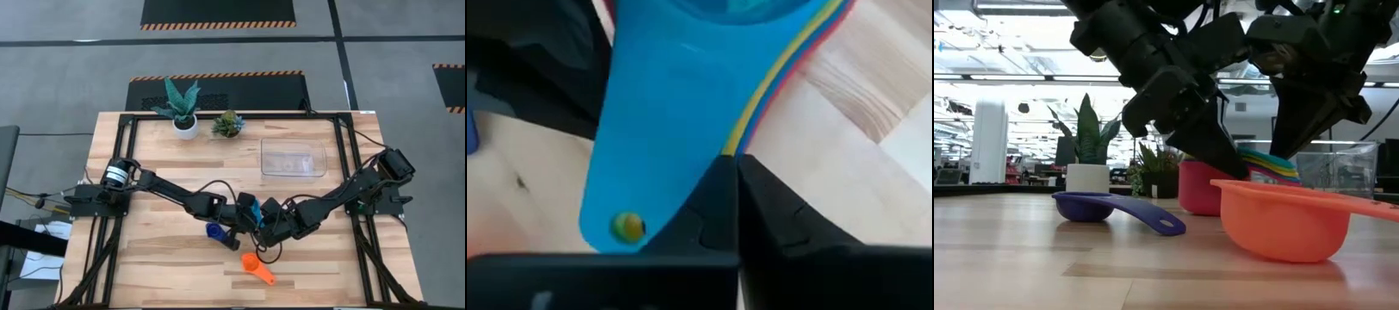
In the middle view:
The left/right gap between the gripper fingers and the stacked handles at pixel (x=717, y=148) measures 0.4 cm to the left.
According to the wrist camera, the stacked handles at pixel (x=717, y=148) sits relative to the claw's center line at 0.7 cm up.
